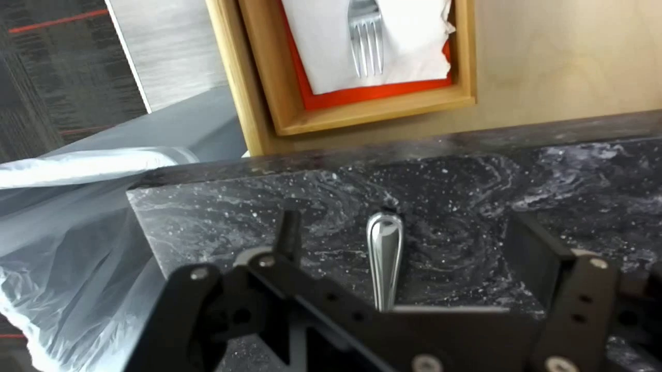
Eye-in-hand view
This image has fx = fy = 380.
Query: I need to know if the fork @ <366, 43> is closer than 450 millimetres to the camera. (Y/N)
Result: Y
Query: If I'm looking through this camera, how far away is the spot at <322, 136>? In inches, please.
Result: I'd estimate 12.2 inches.
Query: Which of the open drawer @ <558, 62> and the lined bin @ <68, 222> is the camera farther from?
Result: The lined bin is farther.
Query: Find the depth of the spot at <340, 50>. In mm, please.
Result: 310 millimetres, roughly.
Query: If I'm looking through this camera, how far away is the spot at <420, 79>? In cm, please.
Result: 31.0 centimetres, roughly.
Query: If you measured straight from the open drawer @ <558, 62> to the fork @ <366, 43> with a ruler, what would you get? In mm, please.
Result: The distance is about 157 millimetres.
